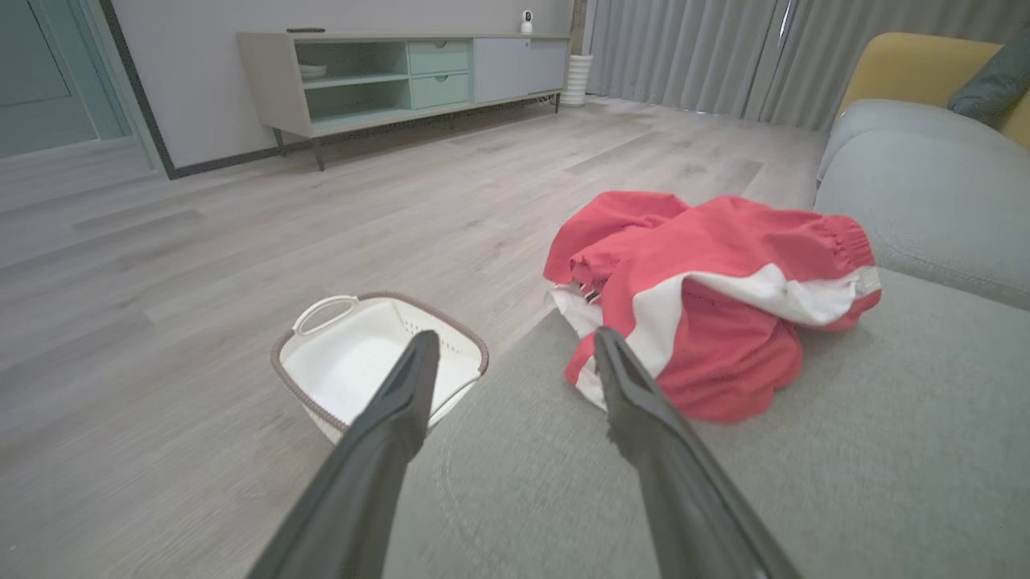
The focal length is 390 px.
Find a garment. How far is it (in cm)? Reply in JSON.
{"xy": [702, 276], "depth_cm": 21.0}
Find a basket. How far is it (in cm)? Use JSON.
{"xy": [334, 359], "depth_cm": 64.7}
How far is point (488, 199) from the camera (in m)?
1.502
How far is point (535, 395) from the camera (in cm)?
26.3
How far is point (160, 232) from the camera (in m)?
1.196
